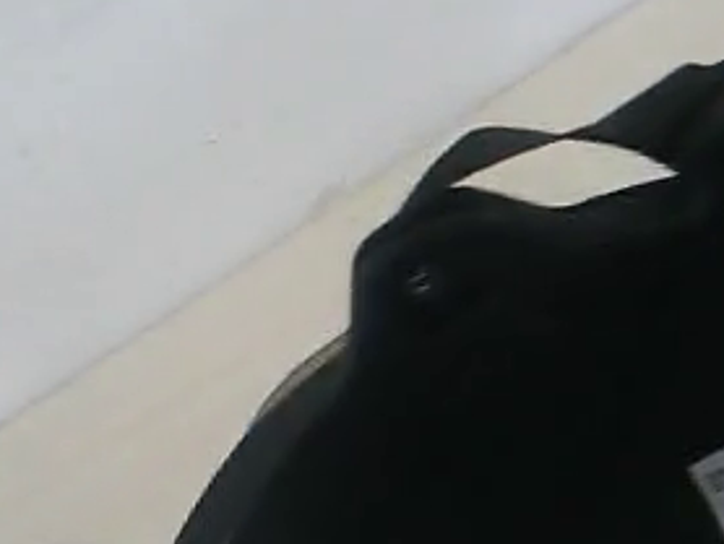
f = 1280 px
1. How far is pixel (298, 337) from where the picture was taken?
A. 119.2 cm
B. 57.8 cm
B
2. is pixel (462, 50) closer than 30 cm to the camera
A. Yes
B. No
B
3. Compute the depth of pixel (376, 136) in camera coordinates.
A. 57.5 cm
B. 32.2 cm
A
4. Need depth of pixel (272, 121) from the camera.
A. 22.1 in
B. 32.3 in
A
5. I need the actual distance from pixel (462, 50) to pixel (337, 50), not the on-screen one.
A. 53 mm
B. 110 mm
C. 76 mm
A
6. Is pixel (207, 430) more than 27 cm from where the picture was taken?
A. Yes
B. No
A
